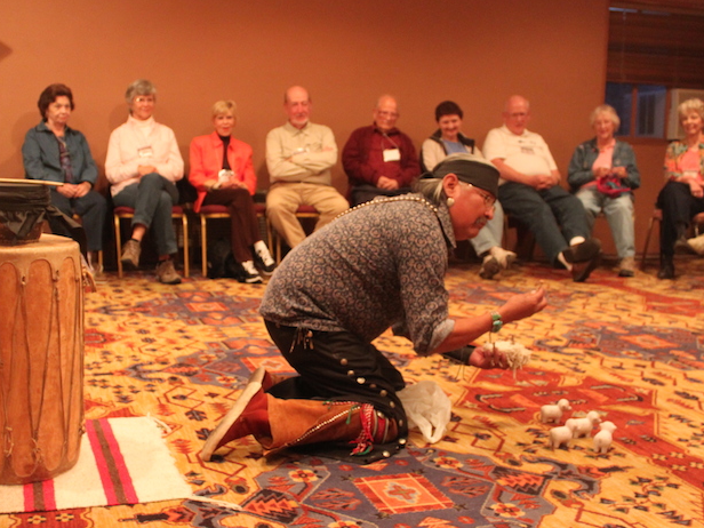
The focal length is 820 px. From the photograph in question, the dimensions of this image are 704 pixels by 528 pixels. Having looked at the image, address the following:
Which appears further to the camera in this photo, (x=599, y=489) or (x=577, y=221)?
(x=577, y=221)

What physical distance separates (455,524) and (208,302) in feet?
10.1

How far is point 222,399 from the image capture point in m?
2.94

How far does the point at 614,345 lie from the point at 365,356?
6.39ft

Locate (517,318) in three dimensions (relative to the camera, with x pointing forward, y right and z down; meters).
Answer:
(2.40, 0.48, 0.16)

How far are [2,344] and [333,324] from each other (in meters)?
0.92

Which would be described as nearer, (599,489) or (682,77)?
(599,489)

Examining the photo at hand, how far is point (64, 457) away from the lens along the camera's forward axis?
2.18 m

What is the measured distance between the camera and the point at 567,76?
7.71m

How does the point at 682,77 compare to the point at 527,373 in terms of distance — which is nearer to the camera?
the point at 527,373

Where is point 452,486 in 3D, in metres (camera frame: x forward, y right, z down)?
(2.23, 0.27, 0.61)

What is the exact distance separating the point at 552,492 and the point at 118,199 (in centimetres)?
420

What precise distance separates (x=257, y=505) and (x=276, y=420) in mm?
331

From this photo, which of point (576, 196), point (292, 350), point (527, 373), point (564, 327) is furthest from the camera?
point (576, 196)

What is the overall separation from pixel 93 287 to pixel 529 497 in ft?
4.38

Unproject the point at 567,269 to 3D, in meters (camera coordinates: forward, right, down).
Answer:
(6.08, 1.60, 0.04)

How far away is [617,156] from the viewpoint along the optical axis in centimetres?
683

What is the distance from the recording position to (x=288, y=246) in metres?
6.37

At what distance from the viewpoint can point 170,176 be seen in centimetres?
588

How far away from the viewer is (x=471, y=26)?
24.1 feet

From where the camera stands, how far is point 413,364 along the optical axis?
352 centimetres

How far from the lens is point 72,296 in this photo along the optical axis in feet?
7.09

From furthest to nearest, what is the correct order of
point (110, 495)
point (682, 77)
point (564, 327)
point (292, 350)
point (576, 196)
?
point (682, 77)
point (576, 196)
point (564, 327)
point (292, 350)
point (110, 495)
